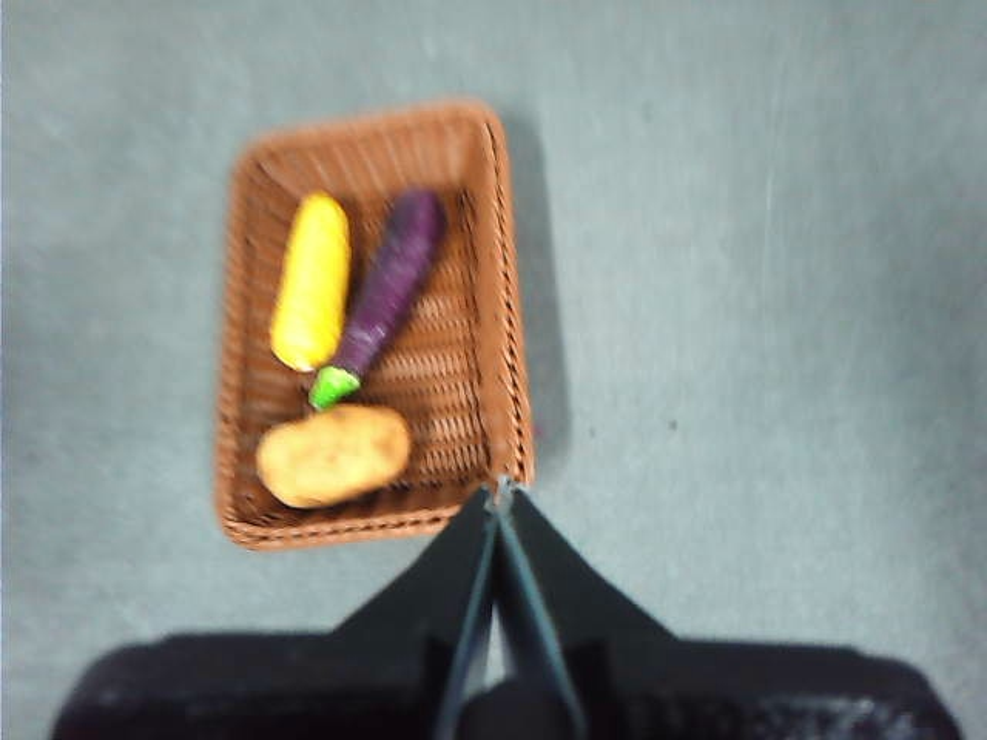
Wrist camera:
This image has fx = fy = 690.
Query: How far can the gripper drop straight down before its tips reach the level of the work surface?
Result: 0.340 m
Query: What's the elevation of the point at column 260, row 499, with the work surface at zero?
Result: 0.051 m
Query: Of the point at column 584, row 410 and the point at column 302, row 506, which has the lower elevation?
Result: the point at column 584, row 410
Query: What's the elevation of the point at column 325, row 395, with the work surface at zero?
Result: 0.048 m
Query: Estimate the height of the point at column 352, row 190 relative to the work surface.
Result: 0.022 m
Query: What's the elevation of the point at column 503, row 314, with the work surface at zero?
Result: 0.066 m
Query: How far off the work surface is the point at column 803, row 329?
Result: 0.000 m
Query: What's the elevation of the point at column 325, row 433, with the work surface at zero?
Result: 0.069 m
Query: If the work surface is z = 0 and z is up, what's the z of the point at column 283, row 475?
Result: 0.068 m
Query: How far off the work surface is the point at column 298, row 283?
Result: 0.057 m
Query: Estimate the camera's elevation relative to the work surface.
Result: 0.465 m
